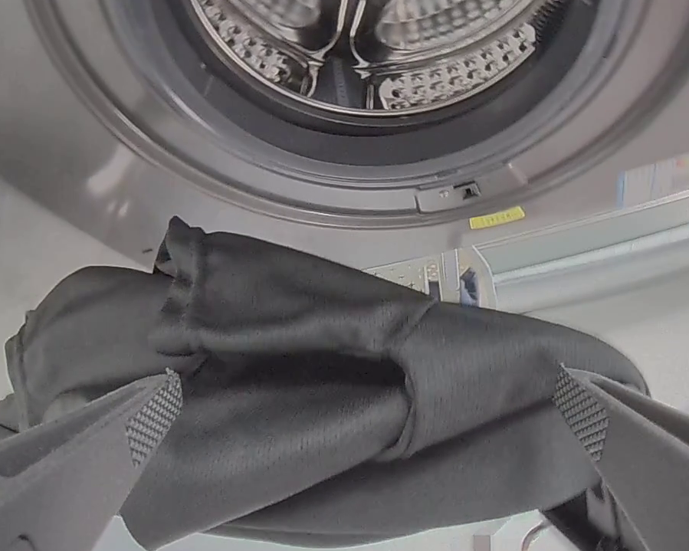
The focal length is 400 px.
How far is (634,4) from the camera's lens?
0.17 meters

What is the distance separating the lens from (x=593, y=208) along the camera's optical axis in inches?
13.94

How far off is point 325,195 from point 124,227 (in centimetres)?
25.4

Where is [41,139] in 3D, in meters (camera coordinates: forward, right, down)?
(0.303, -0.285, -0.112)

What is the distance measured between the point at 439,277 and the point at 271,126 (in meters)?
0.50

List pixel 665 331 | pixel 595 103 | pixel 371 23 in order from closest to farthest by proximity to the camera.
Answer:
1. pixel 595 103
2. pixel 371 23
3. pixel 665 331

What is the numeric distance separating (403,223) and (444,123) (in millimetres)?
110

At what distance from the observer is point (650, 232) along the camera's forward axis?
163.2 centimetres

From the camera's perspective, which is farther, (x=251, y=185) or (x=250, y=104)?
(x=251, y=185)

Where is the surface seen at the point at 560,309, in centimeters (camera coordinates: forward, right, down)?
(212.1, 121.7, 23.3)

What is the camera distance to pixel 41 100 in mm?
260

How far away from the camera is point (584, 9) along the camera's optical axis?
0.19 m

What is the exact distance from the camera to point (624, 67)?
212mm

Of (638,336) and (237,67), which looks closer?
(237,67)

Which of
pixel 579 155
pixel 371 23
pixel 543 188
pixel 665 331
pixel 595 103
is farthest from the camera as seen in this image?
pixel 665 331

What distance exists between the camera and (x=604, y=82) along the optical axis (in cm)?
22.8

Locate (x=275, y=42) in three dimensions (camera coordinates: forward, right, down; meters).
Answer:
(0.488, -0.101, -0.320)

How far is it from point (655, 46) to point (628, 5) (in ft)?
0.15

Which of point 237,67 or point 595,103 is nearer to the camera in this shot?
point 595,103

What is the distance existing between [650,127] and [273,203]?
34.0cm

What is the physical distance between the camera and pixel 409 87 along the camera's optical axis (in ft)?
1.65

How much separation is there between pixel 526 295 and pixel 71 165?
2.16m

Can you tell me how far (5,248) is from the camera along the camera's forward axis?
1.261 feet
